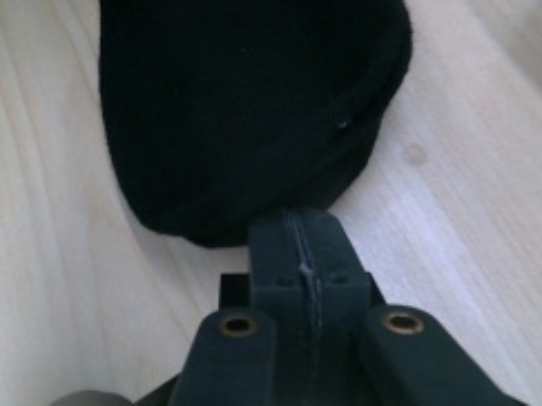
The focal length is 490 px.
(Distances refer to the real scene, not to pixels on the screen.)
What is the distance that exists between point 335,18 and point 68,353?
0.365 feet

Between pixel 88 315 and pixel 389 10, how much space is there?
4.34 inches

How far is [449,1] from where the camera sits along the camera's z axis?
5.63 inches

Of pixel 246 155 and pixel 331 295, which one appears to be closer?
pixel 331 295

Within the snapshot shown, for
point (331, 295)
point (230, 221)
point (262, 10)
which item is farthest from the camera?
point (262, 10)

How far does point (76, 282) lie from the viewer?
11.7 centimetres

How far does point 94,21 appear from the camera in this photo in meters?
0.149

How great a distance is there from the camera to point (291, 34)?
138 mm

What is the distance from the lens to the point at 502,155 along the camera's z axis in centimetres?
12.3

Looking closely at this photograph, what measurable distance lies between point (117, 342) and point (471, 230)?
0.087 meters

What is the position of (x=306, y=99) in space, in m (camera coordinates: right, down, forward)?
(0.009, -0.026, 0.123)

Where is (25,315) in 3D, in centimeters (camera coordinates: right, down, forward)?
(-6.0, 2.7, 11.4)

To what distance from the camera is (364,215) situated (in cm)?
12.0

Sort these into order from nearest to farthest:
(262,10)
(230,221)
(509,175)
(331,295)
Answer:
(331,295) < (230,221) < (509,175) < (262,10)

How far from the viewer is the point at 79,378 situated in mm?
108

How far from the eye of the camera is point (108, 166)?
0.129 metres

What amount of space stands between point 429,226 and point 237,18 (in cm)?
7.9

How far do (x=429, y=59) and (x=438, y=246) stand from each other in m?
0.054

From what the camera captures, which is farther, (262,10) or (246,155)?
(262,10)

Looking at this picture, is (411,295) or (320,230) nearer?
(320,230)

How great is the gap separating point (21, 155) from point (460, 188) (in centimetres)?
11.7

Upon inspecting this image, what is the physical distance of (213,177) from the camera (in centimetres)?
11.2

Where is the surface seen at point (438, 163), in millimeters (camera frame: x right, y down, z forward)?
(42, -10, 124)
